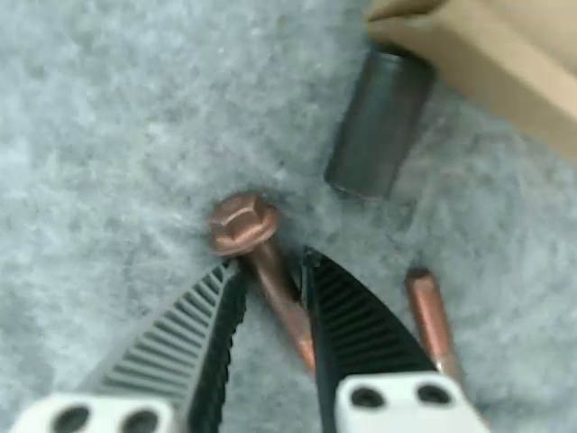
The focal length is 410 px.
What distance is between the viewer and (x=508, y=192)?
4.92 inches

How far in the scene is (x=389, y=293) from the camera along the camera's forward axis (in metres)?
0.134

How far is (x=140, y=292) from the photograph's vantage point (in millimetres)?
128

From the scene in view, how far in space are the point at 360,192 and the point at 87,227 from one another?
8.0 centimetres

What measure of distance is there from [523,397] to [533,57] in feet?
0.400

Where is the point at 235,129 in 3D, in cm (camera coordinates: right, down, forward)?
(-1.4, -2.5, 11.5)

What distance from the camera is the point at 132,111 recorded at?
0.112 m

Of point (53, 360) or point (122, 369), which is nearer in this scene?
point (122, 369)

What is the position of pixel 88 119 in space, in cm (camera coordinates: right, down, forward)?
(-5.4, -2.7, 11.2)

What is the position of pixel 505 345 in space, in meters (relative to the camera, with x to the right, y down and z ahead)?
(0.076, 0.044, 0.141)

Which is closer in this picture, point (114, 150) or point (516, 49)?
point (516, 49)

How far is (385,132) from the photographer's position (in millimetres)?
110

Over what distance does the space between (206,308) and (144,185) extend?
4.2 centimetres

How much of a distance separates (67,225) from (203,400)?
0.070 metres

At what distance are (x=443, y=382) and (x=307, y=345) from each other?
0.172 ft

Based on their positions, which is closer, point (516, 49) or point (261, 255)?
point (516, 49)

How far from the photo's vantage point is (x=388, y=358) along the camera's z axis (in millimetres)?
84

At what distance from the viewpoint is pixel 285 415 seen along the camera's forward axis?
14.5 cm

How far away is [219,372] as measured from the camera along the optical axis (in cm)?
9.5

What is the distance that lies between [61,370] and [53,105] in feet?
0.276

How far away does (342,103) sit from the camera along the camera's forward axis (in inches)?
4.52
